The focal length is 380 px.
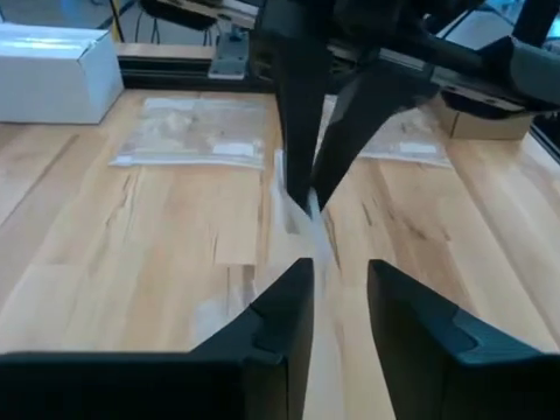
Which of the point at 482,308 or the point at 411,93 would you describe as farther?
the point at 482,308

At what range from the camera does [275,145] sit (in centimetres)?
44.6

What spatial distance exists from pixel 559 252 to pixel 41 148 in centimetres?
53.6

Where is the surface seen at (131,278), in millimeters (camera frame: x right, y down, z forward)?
(-114, 53, 300)

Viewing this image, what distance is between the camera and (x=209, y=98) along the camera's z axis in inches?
20.66

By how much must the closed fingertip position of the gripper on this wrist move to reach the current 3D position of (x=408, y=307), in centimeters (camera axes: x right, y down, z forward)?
(0.7, -0.1, -3.6)

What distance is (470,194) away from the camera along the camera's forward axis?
15.27 inches

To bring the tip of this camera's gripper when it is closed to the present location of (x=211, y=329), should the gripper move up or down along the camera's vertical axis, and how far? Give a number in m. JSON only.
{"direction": "down", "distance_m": 0.064}

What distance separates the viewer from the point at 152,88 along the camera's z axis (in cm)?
54.2

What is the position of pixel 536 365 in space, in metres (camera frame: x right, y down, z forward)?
(0.028, 0.017, 0.038)

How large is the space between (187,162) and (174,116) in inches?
4.08

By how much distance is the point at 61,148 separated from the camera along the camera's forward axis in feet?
1.412

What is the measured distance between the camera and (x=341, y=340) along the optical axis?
0.858 feet

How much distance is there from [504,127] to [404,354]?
485 mm

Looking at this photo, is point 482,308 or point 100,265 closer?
point 482,308

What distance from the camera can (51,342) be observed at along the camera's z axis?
0.259m

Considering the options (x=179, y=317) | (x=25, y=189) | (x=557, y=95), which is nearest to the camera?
(x=557, y=95)

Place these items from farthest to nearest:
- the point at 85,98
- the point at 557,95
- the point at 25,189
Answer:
the point at 85,98
the point at 25,189
the point at 557,95

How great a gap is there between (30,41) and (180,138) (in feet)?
0.636

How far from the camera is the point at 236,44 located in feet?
2.036

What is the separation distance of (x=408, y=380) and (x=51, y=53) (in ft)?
1.593

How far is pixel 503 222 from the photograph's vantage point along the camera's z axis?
35.6cm

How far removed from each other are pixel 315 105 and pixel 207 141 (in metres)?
0.315

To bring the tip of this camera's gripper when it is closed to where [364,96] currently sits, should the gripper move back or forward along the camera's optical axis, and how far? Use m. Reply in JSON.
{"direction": "forward", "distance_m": 0.037}

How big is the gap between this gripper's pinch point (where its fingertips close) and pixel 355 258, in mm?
216

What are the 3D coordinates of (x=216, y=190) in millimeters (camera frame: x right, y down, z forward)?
(-62, -19, 381)

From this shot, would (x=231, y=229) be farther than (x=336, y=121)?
Yes
